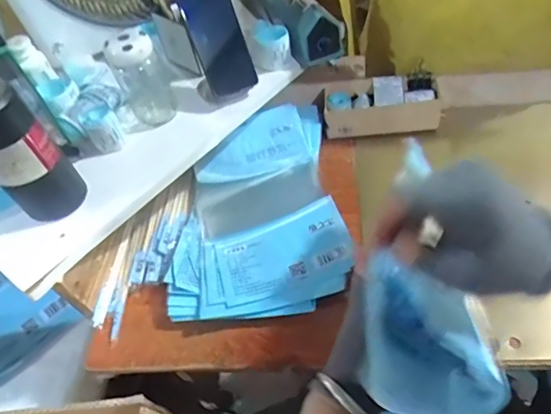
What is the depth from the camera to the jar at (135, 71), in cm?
65.7
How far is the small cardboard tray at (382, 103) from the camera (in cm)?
80.2
